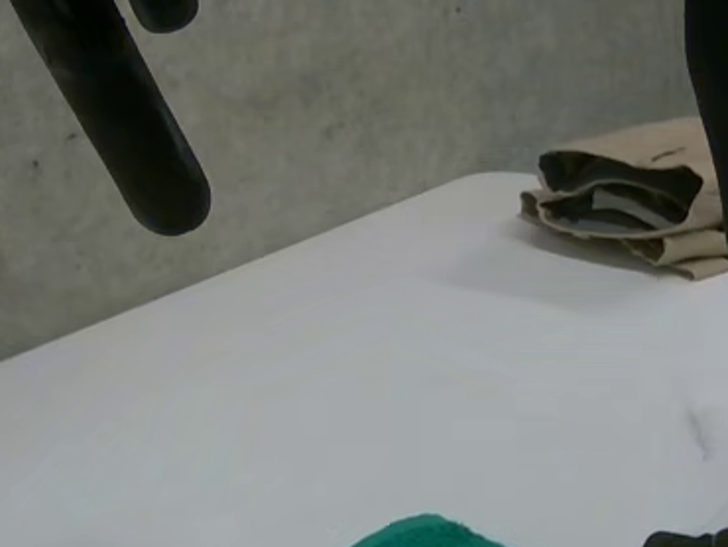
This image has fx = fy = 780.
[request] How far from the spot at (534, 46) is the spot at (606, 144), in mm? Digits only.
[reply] 484
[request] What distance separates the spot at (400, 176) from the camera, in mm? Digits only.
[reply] 935
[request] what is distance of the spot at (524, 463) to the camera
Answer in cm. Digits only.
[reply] 41.2
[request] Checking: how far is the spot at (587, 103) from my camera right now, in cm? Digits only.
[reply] 116.9
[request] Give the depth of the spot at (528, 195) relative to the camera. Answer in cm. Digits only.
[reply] 74.6
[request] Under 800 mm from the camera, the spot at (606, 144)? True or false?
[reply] True.
